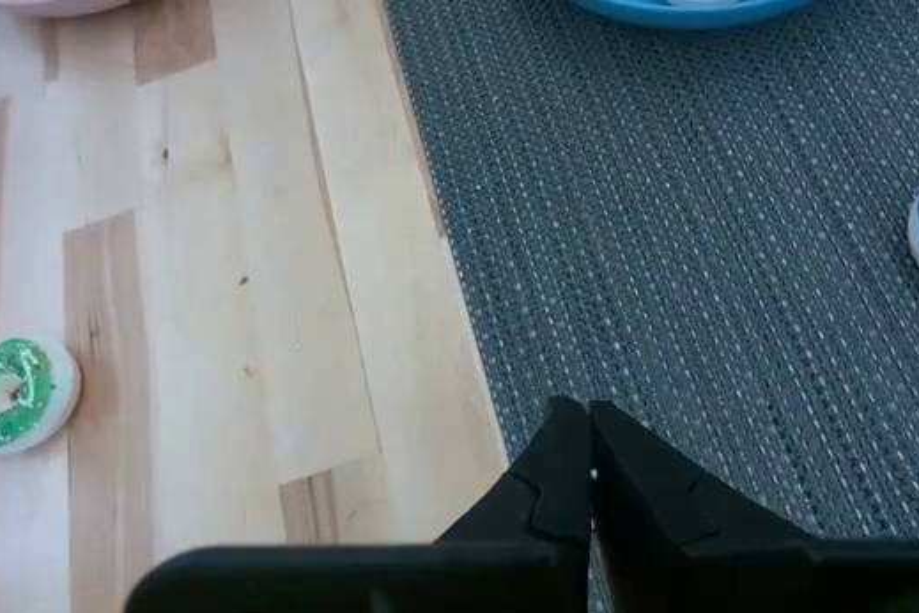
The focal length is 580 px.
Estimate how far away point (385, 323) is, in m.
0.237
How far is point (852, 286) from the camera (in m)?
0.216
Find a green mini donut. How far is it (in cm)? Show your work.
Position in the image: (23, 372)
Endpoints: (22, 339), (22, 450)
Size in pixels = 450 - 339 = 111 px
Real size: about 4.6 cm
Depth = focal length * real size / size in pixels = 580 * 4.6 / 111 = 24.0 cm
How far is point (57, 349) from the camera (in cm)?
24.1
